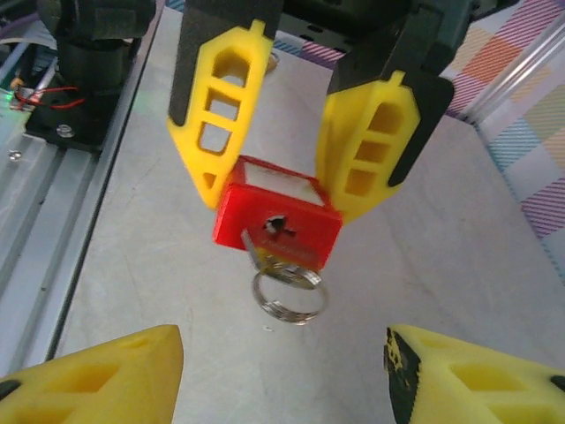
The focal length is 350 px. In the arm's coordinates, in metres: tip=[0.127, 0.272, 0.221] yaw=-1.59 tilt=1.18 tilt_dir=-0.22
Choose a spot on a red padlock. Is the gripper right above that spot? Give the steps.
Red padlock: pixel (281, 203)
Where the gripper would land: below the image
Error right in the image ≈ -0.006 m
Error up in the image ≈ 0.037 m
Image right, in the arm's axes = (cos(yaw), sin(yaw)) = (cos(-1.59), sin(-1.59)) = (-0.019, -1.000)
Image up, in the arm's axes = (-sin(yaw), cos(yaw)) = (1.000, -0.019)
Move = error right · image right + error up · image up = -0.006 · (-0.019, -1.000) + 0.037 · (1.000, -0.019) = (0.037, 0.005) m
Target = tip + move = (0.127, 0.272) + (0.037, 0.005) = (0.164, 0.277) m
Distance to move = √(0.037² + 0.005²) = 0.037 m
Lined up (within 0.02 m)? 0.037 ≥ 0.02, so no
